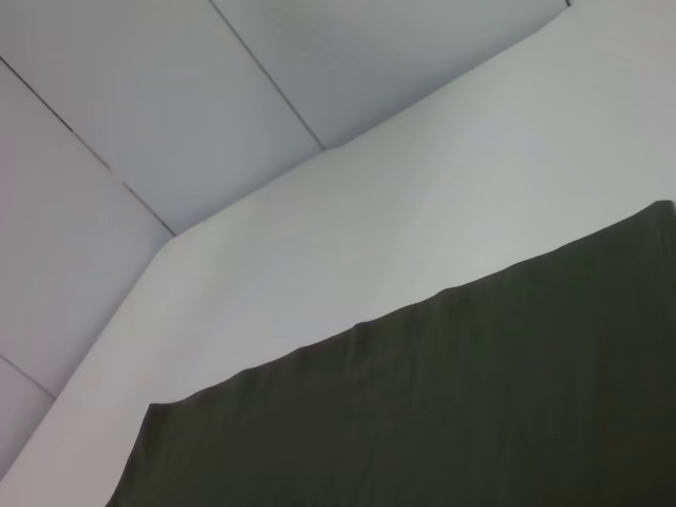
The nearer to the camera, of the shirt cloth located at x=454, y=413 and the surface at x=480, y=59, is the shirt cloth located at x=454, y=413.
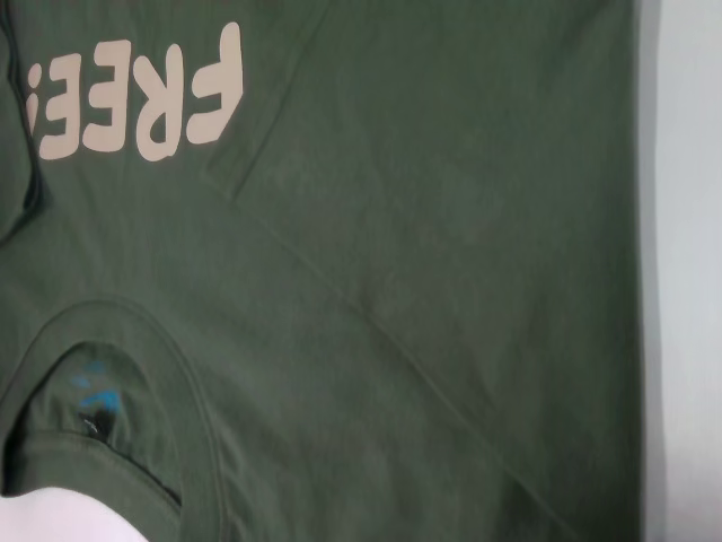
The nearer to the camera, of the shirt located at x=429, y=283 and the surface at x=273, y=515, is the shirt located at x=429, y=283.
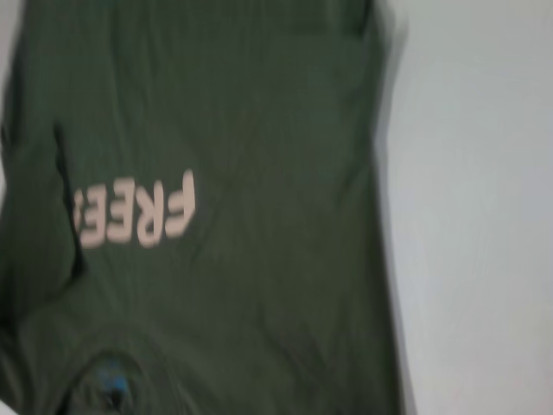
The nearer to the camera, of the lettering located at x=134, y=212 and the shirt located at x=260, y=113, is the shirt.
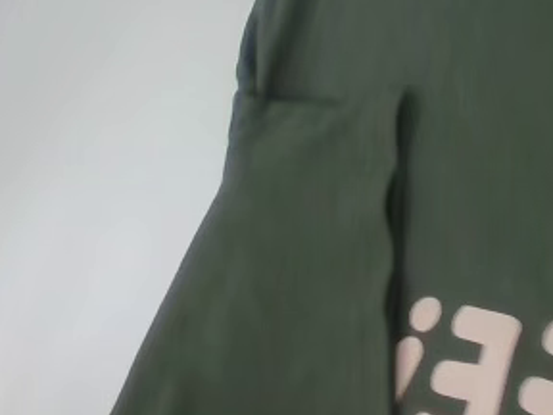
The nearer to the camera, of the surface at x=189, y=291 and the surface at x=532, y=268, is the surface at x=532, y=268.
